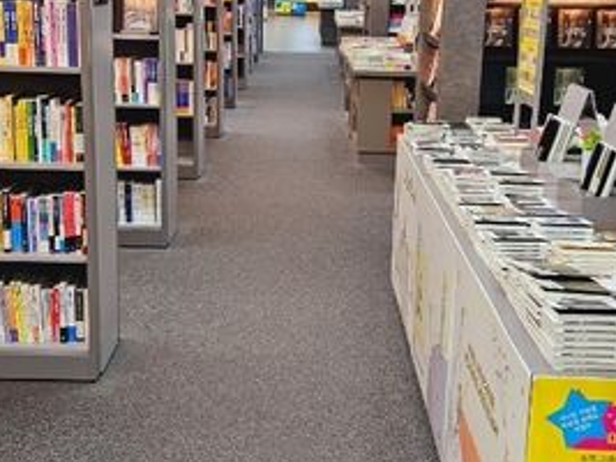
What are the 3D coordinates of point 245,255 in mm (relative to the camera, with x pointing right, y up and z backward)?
(-415, -160, -6896)

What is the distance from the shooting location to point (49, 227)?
15.5 ft

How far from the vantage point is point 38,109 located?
468cm

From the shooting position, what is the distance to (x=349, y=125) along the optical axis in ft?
39.9

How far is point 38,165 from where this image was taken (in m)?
4.70

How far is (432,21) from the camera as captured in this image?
23.3 ft

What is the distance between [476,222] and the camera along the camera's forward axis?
368cm

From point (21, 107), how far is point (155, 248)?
8.07ft

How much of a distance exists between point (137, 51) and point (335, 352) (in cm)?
286

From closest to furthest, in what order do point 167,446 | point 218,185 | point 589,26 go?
point 167,446
point 589,26
point 218,185

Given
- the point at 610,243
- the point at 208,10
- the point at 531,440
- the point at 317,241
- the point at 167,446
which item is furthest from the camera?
the point at 208,10

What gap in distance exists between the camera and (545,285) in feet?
9.16

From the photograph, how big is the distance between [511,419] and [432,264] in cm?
165

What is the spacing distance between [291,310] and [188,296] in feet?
2.15

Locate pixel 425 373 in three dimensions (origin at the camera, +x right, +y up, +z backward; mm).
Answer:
(491, -591, -4329)

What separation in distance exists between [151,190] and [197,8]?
208 centimetres

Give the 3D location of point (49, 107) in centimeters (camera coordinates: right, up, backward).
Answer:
(-117, 56, -467)

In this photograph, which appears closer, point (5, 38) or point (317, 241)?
point (5, 38)

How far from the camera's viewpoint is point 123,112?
7077mm

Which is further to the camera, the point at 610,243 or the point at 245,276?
the point at 245,276

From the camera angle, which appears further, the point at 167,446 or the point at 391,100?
the point at 391,100

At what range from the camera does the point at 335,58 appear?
2116 centimetres

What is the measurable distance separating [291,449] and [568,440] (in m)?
1.80
